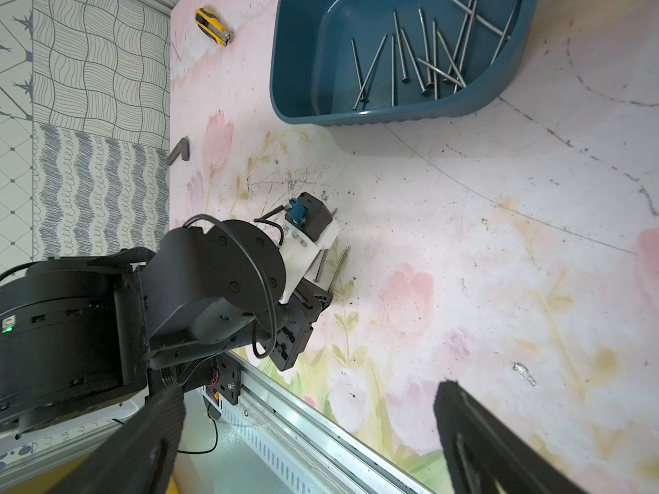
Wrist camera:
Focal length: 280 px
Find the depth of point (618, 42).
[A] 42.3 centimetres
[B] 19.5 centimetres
B
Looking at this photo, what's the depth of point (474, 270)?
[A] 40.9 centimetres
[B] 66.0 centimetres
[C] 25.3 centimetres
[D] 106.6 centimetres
C
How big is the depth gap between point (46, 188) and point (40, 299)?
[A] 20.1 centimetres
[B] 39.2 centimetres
B
